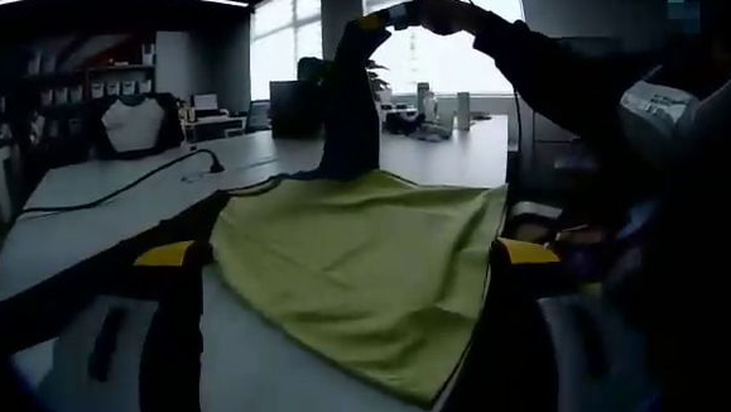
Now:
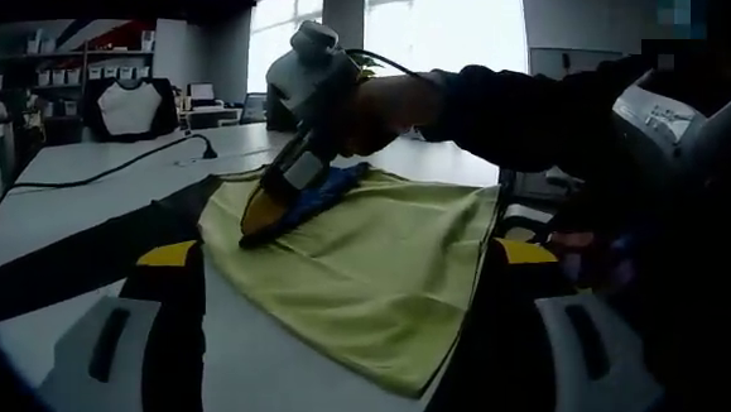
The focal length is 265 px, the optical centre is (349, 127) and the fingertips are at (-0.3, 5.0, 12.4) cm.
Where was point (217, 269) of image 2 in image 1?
[229, 288]
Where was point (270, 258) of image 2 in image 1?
[282, 274]
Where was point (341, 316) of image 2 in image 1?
[354, 331]
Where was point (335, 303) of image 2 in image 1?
[348, 318]
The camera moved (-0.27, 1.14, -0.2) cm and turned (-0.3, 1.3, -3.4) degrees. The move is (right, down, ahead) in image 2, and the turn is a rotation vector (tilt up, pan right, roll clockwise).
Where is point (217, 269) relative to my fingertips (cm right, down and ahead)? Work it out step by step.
In image 1: (229, 288)
Lens distortion: too large to triangulate
Depth by eye ≈ 18.4 cm
Right of the camera ≈ -11.4 cm
Down from the camera ≈ 12.3 cm
From the fingertips = (right, down, depth) - fingertips = (-11.4, 12.3, 18.4) - (-0.3, 5.0, 12.4) = (-11.1, 7.3, 6.0) cm
Between the fingers? no
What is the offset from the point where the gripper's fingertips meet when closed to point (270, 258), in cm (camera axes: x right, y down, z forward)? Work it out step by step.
In image 1: (282, 274)
Lens distortion: too large to triangulate
Depth by eye ≈ 21.2 cm
Right of the camera ≈ -7.2 cm
Down from the camera ≈ 11.9 cm
From the fingertips = (right, down, depth) - fingertips = (-7.2, 11.9, 21.2) - (-0.3, 5.0, 12.4) = (-6.9, 6.9, 8.8) cm
Between the fingers? no
